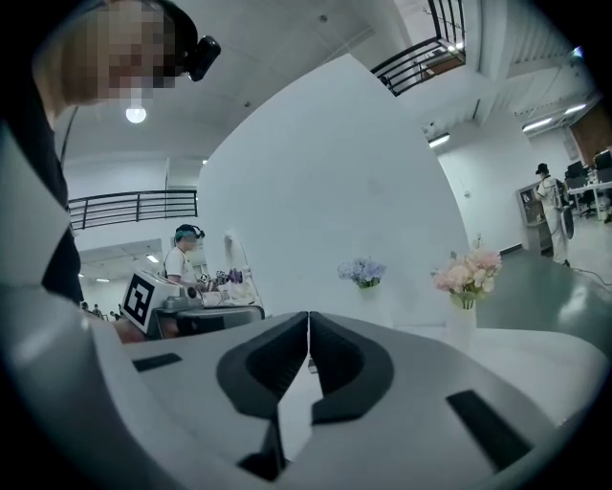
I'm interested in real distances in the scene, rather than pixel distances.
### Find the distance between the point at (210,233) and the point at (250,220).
1624 mm

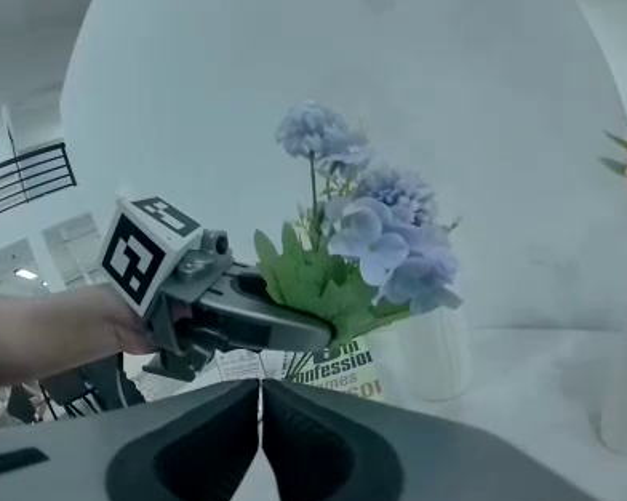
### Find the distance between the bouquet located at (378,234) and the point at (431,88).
318 mm

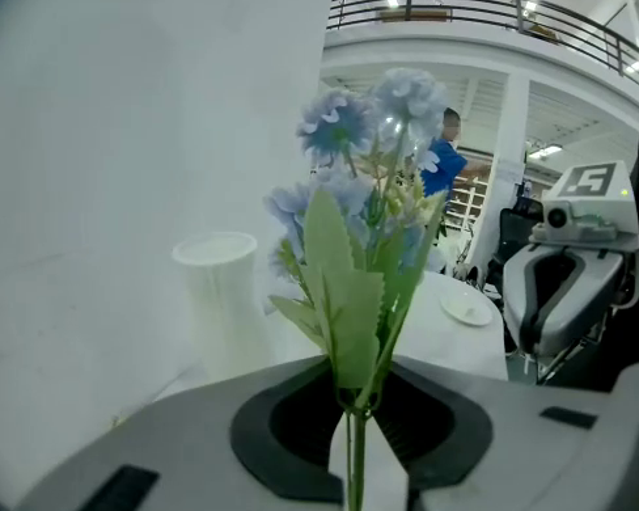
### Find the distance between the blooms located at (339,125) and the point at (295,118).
350 mm

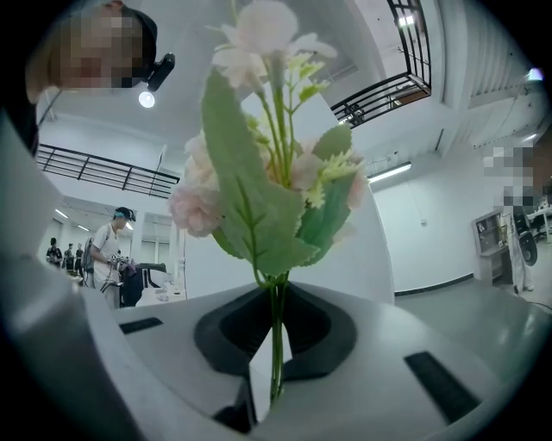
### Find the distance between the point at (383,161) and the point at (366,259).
2935 mm

